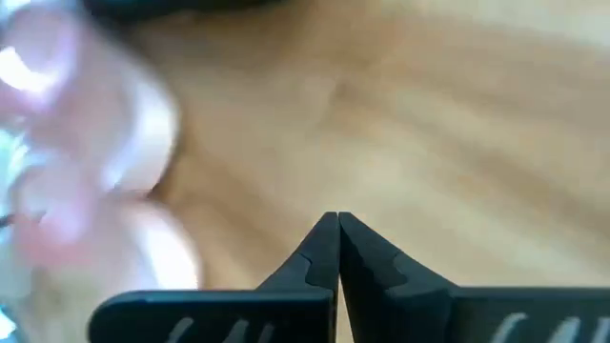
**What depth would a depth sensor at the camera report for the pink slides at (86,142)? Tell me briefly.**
24.2 cm or so.

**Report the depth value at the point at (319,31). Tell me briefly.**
15.0 cm, roughly.

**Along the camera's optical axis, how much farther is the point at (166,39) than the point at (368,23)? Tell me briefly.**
Close to 7.2 cm.

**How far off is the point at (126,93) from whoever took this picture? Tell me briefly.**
The depth is 22.6 cm.

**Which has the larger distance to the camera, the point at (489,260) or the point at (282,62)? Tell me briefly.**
That's the point at (282,62).

